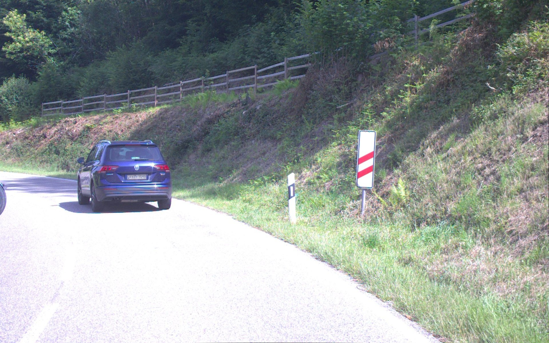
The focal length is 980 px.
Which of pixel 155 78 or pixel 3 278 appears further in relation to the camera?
pixel 155 78

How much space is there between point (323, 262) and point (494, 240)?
3.10 m

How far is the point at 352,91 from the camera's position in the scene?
26.6 metres

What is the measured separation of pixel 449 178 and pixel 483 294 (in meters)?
5.58

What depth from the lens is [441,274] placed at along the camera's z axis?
10.3m

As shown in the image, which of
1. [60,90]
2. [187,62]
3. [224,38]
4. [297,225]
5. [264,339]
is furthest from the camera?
[60,90]

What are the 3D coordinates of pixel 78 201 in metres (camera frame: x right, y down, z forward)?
(-5.13, 0.89, 25.93)

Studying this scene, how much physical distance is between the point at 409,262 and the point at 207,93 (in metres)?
30.5

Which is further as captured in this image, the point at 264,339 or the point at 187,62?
the point at 187,62

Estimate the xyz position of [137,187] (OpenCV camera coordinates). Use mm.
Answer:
(-2936, 426, 21364)

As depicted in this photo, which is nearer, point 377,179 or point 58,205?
point 377,179

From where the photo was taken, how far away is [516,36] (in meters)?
18.3

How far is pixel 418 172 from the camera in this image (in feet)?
54.6

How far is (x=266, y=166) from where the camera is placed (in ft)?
91.8

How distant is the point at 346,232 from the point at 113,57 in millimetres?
55586

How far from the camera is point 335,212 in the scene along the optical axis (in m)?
18.1

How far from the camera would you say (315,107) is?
28369mm

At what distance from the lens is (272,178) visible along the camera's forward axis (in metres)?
26.1

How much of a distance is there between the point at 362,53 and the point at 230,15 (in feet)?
87.2

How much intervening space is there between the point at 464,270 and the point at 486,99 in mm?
8079

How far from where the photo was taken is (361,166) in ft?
67.7

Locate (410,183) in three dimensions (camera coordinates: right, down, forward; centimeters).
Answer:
(238, 26, 1694)

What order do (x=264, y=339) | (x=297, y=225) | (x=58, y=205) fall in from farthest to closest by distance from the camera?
(x=58, y=205) > (x=297, y=225) > (x=264, y=339)
